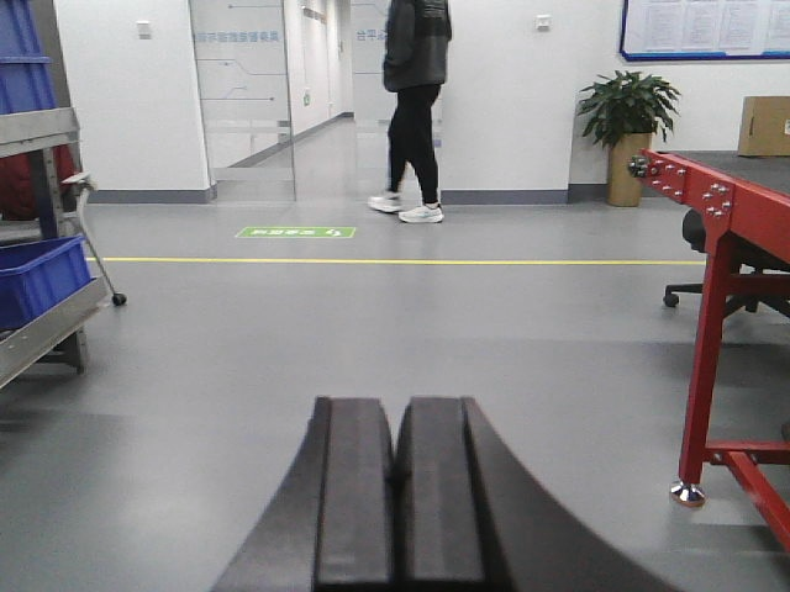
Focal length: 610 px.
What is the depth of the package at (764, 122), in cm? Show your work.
Real span ≈ 14.8 cm
Opposite edges: (764, 96), (764, 156)
Apparent span = 156 - 96 = 60 px
Distance from the camera = focal length * real span / apparent span = 610 * 14.8 / 60 = 150.5 cm
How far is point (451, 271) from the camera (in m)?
3.067
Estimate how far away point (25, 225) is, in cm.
237.6
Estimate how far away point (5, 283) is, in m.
1.606
